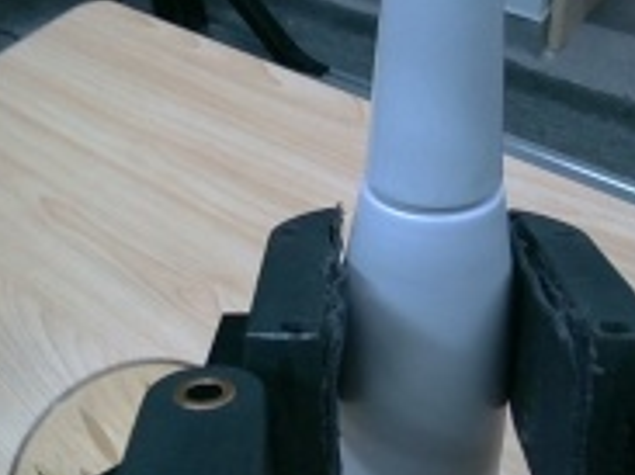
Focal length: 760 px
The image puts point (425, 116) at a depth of 8 centimetres.
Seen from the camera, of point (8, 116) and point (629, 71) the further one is point (629, 71).
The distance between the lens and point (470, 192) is 8 centimetres.
